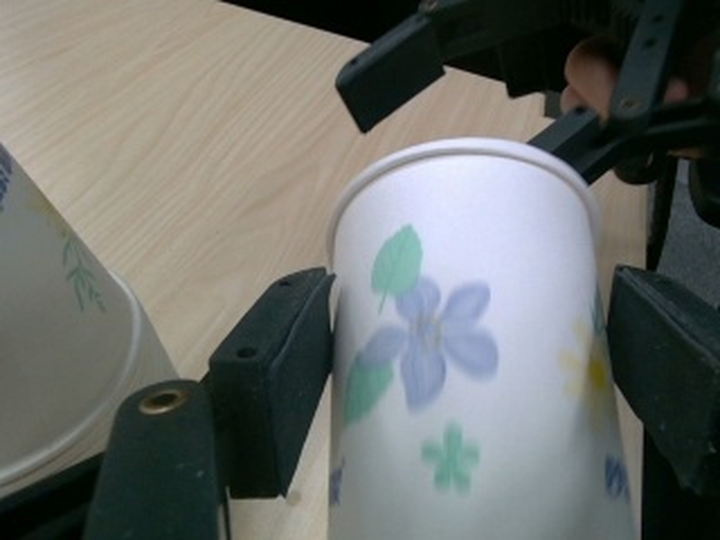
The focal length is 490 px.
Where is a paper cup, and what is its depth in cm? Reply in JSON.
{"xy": [478, 444], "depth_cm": 6.6}
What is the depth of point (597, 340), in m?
0.083
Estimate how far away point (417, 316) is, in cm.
7.5
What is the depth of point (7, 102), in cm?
34.5
